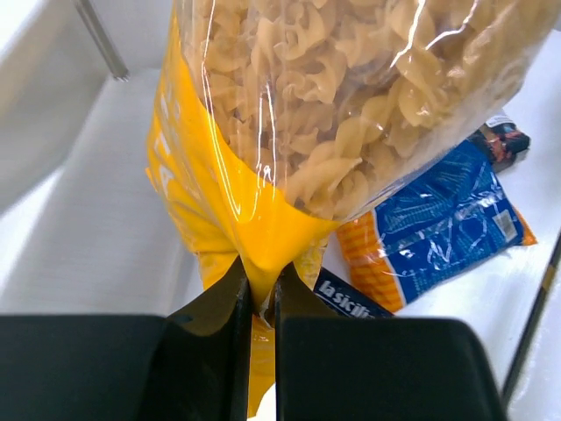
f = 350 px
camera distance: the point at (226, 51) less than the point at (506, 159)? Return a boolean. true
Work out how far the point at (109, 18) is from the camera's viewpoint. 0.520 m or so.
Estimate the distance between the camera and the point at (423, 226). The camera is 0.436 m from the point at (423, 226).
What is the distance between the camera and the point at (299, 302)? Roughly 0.086 m from the viewpoint.
